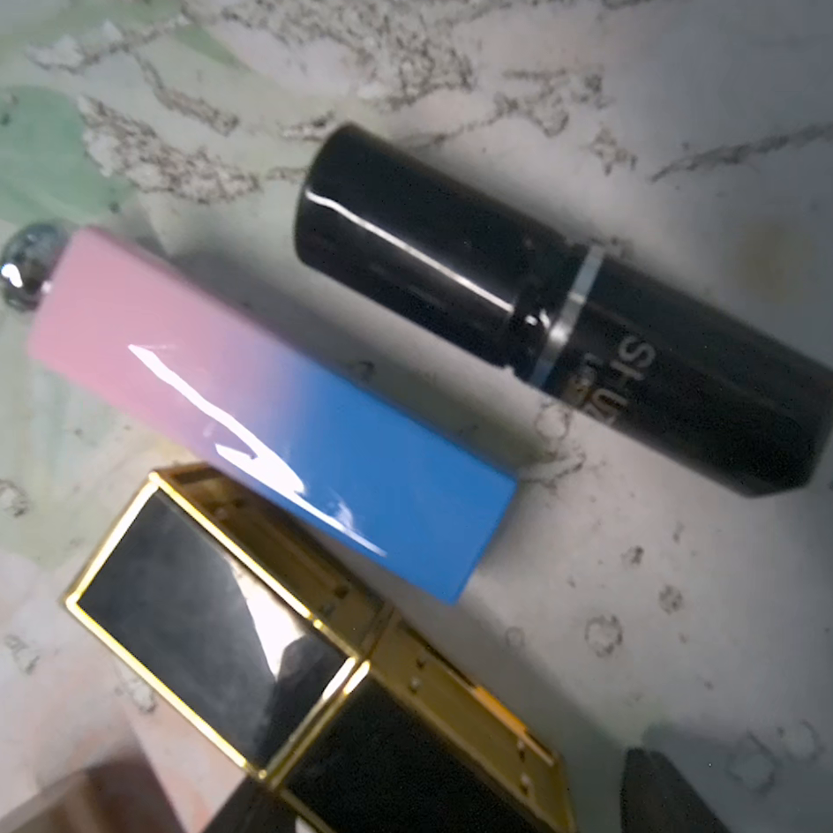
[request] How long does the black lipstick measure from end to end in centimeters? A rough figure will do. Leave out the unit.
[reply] 8
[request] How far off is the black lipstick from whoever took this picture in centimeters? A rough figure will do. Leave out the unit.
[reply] 8
